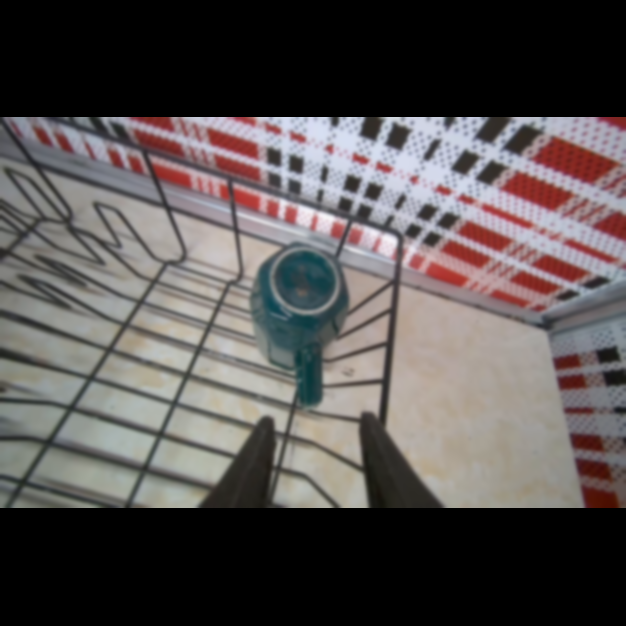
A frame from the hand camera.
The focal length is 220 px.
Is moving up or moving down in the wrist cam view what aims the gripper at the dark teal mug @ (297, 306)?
up
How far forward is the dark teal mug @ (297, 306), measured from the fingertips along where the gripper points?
2.4 inches
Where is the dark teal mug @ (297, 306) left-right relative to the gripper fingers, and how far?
0.4 inches left
